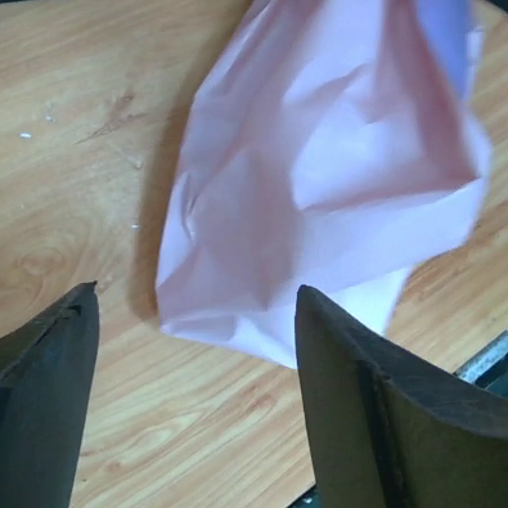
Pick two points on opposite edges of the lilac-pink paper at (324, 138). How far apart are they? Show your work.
Actual size ≈ 10.4 cm
Edges: (193, 104), (486, 180)
Apparent size = √((486 - 193)² + (180 - 104)²) = 303 px
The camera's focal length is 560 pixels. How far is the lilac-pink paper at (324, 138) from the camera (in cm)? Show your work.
Depth = focal length × actual size / apparent size = 560 × 10.4 / 303 = 19.2 cm
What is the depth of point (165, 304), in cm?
21.4
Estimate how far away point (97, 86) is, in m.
0.210
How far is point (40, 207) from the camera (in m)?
0.206
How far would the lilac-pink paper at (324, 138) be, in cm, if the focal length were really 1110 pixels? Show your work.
Depth = focal length × actual size / apparent size = 1110 × 10.4 / 303 = 38.1 cm
